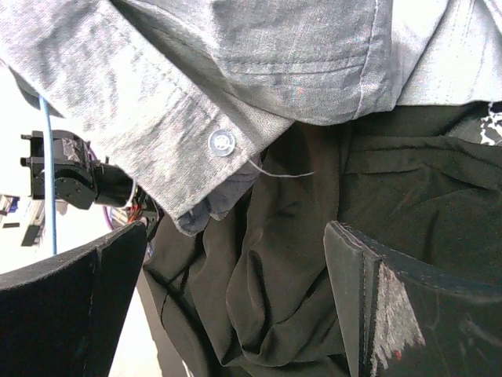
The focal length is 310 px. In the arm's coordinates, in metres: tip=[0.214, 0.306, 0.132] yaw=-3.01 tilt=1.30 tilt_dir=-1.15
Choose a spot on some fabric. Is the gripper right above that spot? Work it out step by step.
Fabric: at (152, 75)
Going straight down, the gripper lands at: (234, 226)
Gap right in the image ≈ 0.012 m, ignoring height (the point only appears left of the landing spot because of the viewpoint)
Gap up in the image ≈ 0.050 m
Image right, in the arm's axes = (cos(yaw), sin(yaw)) = (cos(-3.01), sin(-3.01)) = (-0.991, -0.131)
Image up, in the arm's axes = (-sin(yaw), cos(yaw)) = (0.131, -0.991)
Move = gap right * image right + gap up * image up = 0.012 * (-0.991, -0.131) + 0.050 * (0.131, -0.991) = (-0.005, -0.051) m
Goal = tip + move = (0.214, 0.306) + (-0.005, -0.051) = (0.209, 0.255) m
Length of the move = sqrt((-0.005)^2 + (-0.051)^2) = 0.051 m
Lined up (within 0.02 m)? 0.051 >= 0.02, so no
